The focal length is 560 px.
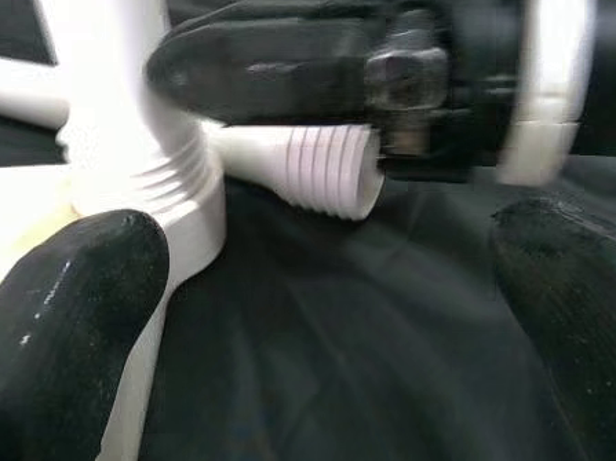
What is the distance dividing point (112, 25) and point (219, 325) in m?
0.10

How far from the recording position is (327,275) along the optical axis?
0.644 feet

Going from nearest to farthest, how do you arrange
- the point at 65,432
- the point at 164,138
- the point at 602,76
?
the point at 65,432, the point at 602,76, the point at 164,138

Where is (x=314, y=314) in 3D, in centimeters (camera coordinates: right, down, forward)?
(0.2, 2.7, 18.4)

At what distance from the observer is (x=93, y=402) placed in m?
0.07

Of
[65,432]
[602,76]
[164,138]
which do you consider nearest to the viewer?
[65,432]

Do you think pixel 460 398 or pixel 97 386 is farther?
pixel 460 398

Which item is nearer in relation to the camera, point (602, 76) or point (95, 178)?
point (602, 76)

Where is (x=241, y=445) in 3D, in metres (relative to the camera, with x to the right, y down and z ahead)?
(-0.017, 0.056, 0.151)

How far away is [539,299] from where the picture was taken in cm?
8.7

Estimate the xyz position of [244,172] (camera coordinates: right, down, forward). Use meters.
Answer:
(-0.024, -0.022, 0.207)

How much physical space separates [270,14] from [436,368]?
109mm

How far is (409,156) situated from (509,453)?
8.1 centimetres

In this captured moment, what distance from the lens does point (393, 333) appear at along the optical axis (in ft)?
0.59

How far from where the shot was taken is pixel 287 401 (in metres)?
0.16

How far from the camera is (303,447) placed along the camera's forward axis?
0.15m

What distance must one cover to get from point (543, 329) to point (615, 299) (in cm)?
1.6

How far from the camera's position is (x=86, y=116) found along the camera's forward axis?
152mm

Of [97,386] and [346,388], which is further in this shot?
[346,388]

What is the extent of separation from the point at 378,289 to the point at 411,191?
51 millimetres

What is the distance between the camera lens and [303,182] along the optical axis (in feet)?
0.62

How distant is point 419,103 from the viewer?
11.8 centimetres

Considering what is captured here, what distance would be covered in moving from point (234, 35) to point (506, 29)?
59 millimetres
